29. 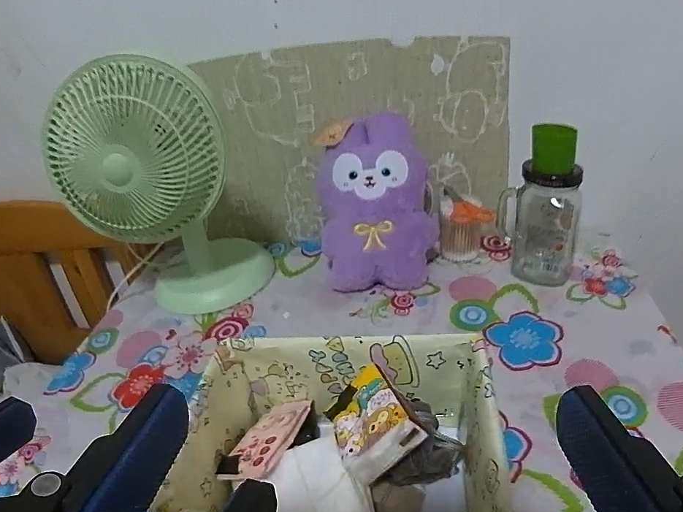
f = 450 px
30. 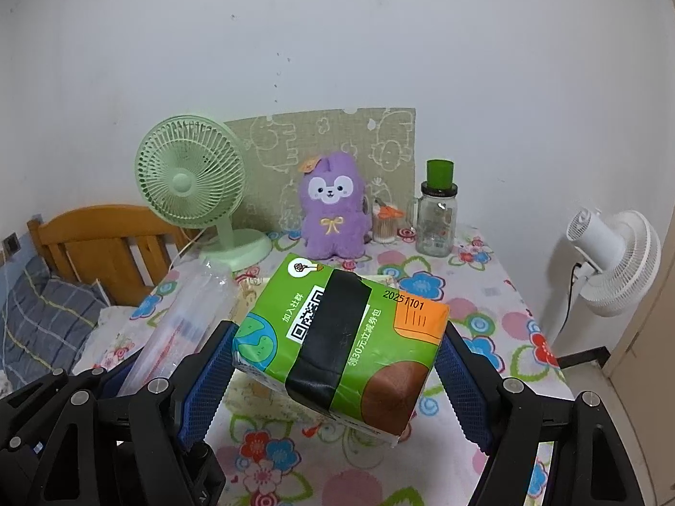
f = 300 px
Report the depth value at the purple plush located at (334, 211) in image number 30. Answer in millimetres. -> Maybe 570 mm.
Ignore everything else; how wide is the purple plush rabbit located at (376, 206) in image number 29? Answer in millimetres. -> Around 125 mm across.
